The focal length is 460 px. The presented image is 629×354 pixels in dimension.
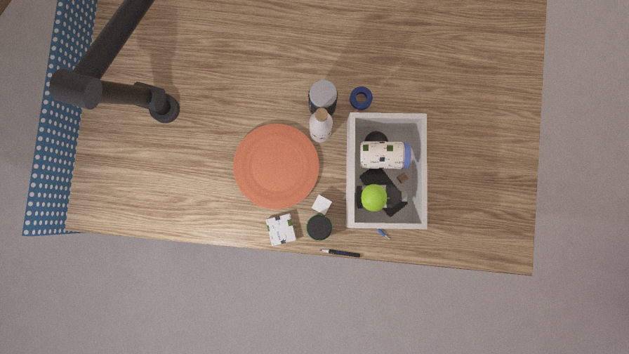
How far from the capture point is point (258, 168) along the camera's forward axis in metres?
1.294

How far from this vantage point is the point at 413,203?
127.3 centimetres

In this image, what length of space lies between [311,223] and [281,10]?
2.083ft

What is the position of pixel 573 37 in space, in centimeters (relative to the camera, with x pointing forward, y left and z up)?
(217.2, -123.7, 66.5)

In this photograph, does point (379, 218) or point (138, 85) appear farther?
point (379, 218)

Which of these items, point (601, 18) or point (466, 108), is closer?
point (466, 108)

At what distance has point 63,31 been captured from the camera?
1.187 meters

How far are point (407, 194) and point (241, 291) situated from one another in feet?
3.576

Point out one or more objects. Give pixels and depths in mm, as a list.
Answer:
- jar (319, 227): 1184 mm

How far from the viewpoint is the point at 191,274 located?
2.077m

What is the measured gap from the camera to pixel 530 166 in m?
1.297

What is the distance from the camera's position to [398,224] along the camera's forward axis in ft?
3.819

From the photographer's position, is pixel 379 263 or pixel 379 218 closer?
pixel 379 218

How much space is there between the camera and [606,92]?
2.149 metres

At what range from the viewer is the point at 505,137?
4.281 feet

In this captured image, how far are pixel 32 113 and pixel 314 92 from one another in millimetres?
1648

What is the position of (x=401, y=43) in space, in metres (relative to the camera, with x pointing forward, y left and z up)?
(1.329, -0.253, 0.388)

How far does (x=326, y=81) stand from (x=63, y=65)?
2.283 ft
